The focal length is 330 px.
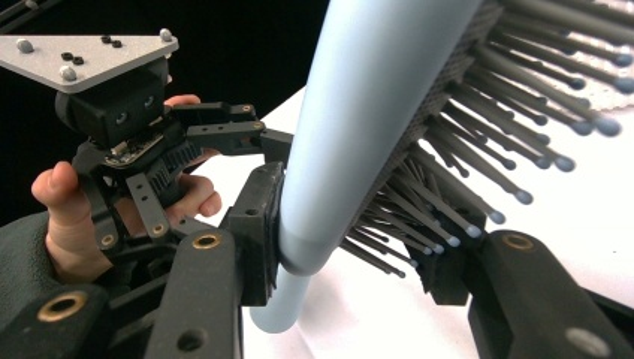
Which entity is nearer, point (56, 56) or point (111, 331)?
point (111, 331)

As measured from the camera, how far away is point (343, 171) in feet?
0.214

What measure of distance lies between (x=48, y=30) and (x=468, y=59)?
108.8cm

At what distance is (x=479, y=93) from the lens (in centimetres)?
6.6

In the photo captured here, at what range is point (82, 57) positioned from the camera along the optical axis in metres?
0.153

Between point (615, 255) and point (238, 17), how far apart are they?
3.760ft

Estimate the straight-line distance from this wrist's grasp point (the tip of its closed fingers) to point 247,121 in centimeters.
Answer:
12.1

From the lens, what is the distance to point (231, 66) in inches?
43.35

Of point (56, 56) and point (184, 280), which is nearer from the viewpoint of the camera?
point (184, 280)

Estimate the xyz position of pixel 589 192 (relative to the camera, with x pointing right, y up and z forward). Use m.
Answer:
(0.163, -0.007, 0.191)

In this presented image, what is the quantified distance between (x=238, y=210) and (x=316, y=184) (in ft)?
0.075

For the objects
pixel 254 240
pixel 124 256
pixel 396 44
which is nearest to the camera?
pixel 396 44

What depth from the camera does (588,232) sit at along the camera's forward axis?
17.6 centimetres

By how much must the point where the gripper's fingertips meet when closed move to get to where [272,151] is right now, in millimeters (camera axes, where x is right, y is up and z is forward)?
(-35, 26, 86)

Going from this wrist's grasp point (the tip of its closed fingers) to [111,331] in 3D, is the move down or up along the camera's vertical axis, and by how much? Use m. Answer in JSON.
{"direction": "down", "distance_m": 0.020}

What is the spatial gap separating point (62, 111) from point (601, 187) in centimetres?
29.8

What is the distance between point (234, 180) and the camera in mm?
418

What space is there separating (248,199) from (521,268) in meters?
0.063

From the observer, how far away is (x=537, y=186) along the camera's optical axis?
0.210m

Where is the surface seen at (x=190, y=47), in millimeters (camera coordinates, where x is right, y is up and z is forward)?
(-396, 423, 1025)

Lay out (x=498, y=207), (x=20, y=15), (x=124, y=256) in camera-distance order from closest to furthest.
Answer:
(x=124, y=256) < (x=498, y=207) < (x=20, y=15)

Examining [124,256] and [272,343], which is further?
[272,343]

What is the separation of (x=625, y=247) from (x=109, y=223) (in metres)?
0.252

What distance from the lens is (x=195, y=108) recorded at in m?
0.205

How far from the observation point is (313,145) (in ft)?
0.211

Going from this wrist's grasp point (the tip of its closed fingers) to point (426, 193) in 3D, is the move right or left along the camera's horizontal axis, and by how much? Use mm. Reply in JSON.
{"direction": "right", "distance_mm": 17}

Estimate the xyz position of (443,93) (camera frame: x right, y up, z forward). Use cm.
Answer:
(2.7, 1.8, 6.8)
